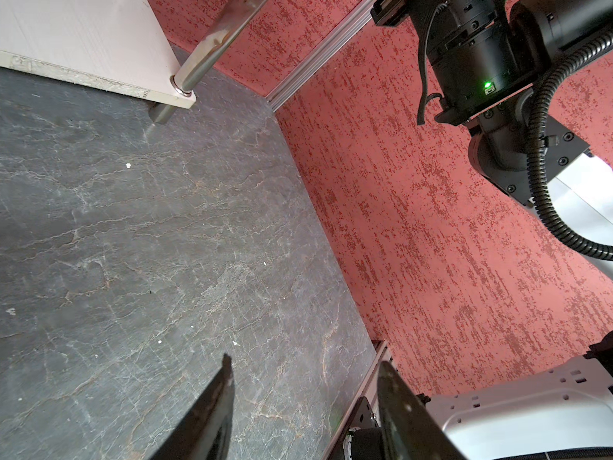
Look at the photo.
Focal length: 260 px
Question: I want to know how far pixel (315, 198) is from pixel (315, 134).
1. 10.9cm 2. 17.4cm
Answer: 2

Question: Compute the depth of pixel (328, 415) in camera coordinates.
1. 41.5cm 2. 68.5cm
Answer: 1

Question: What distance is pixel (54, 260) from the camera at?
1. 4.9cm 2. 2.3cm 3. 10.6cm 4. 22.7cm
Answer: 4

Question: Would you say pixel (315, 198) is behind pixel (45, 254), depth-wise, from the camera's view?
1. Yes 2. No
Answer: 1

